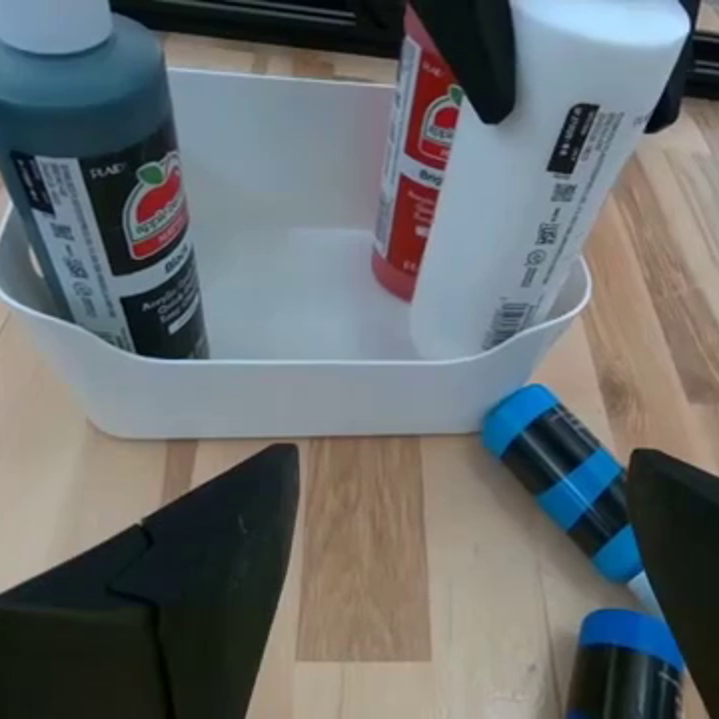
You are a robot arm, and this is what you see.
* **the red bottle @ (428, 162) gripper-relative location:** 1mm left; 39mm up; 174mm forward
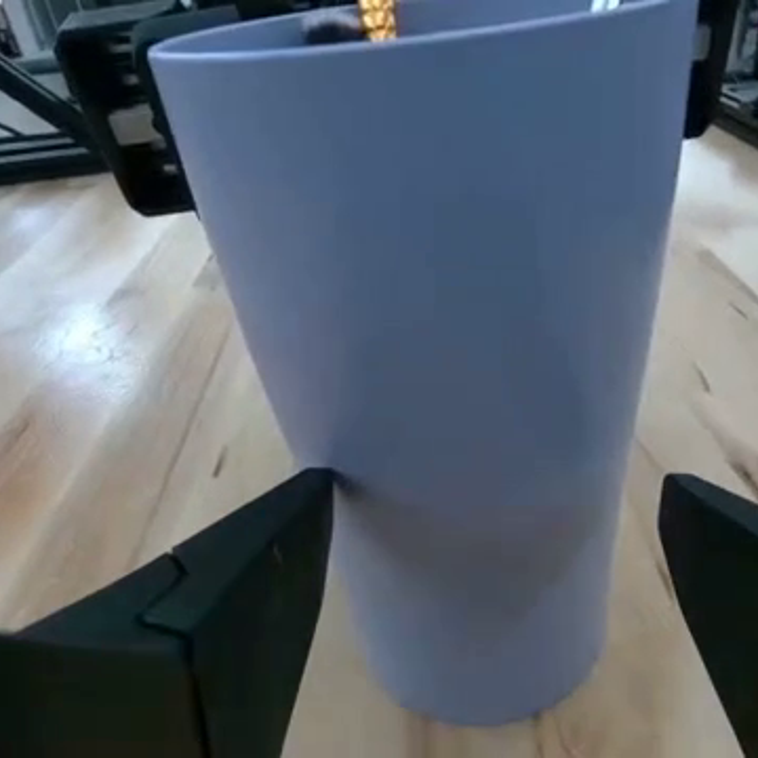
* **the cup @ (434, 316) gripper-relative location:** 10mm left; 34mm up; 15mm back
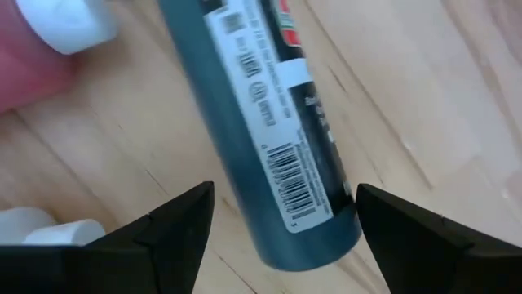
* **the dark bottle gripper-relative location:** 10mm left; 30mm up; 11mm back
